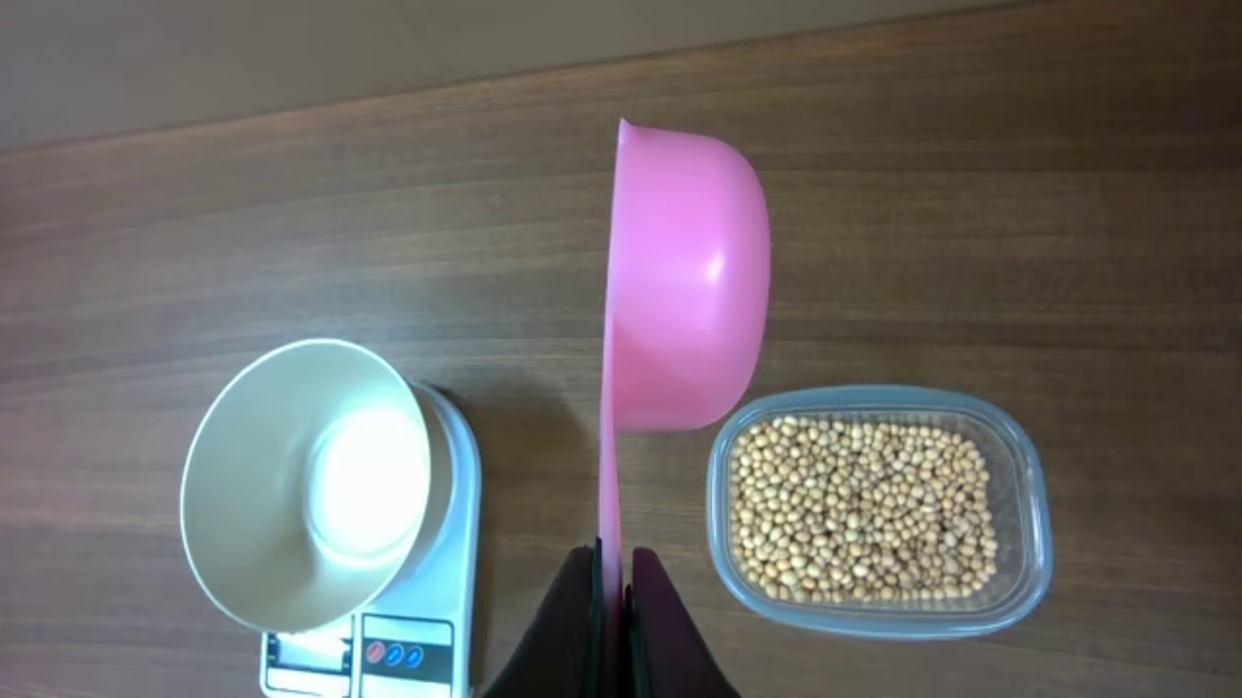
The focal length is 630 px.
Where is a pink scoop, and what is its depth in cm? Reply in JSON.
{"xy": [684, 380], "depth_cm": 10.6}
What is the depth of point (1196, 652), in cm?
32.5
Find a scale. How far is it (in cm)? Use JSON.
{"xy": [391, 650], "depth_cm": 40.7}
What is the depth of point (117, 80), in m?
0.55
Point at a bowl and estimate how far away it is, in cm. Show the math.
Location: (967, 617)
Edges: (707, 512), (1046, 512)
Size in pixels = 1046 − 707 = 339 px
Real size ≈ 15.9 cm
Depth = focal length × real size ÷ size in pixels = 630 × 15.9 ÷ 339 = 29.5 cm
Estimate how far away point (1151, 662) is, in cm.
32.9
